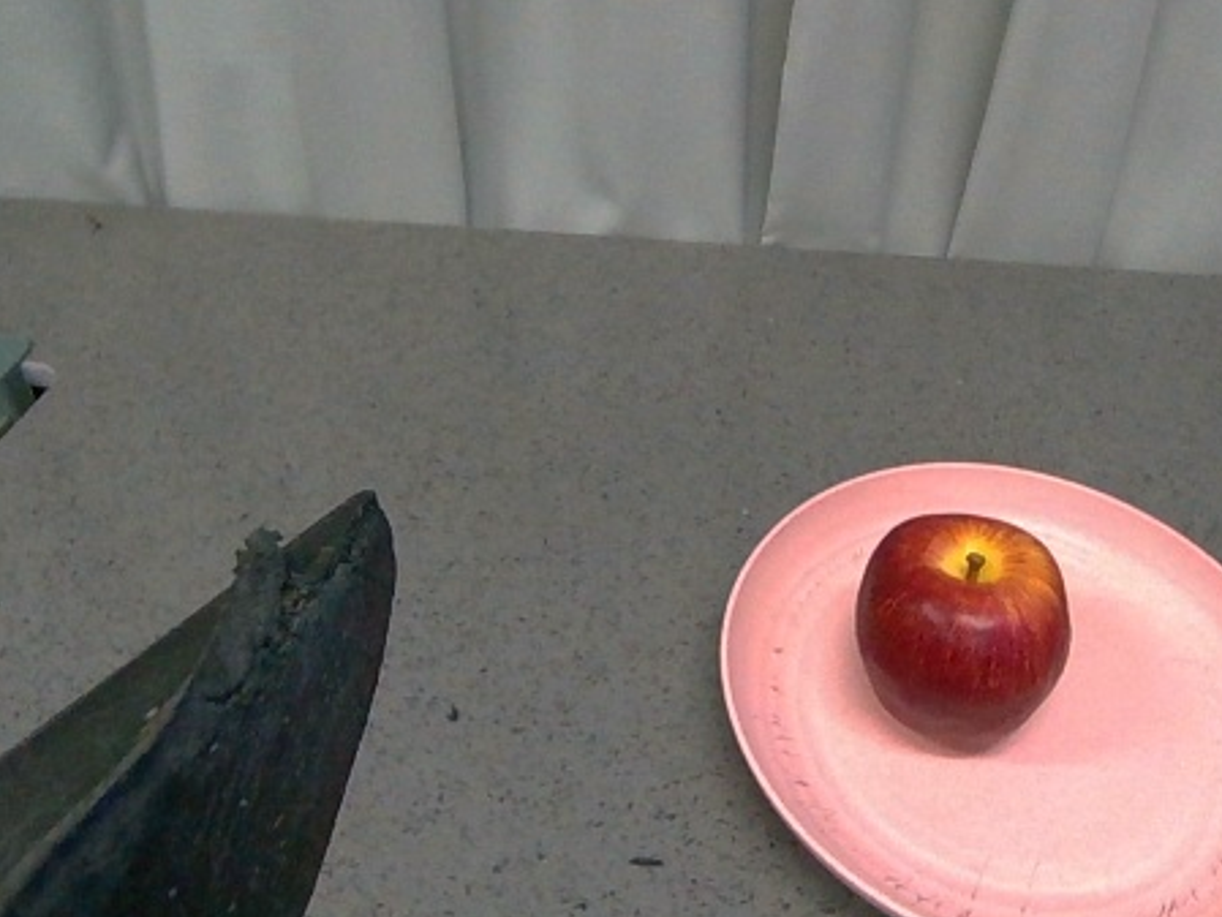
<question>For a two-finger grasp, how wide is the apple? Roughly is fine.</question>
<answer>approximately 8 centimetres</answer>
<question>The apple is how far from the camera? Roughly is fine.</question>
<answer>approximately 37 centimetres</answer>
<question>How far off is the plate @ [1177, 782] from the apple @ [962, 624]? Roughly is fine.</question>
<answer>approximately 11 centimetres</answer>
